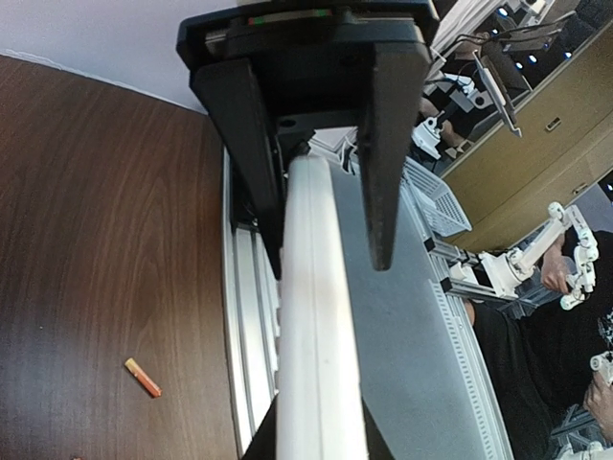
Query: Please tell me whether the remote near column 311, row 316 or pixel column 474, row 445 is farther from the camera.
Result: pixel column 474, row 445
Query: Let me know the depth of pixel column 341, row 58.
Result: 0.101 meters
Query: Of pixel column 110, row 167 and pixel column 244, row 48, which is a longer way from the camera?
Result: pixel column 110, row 167
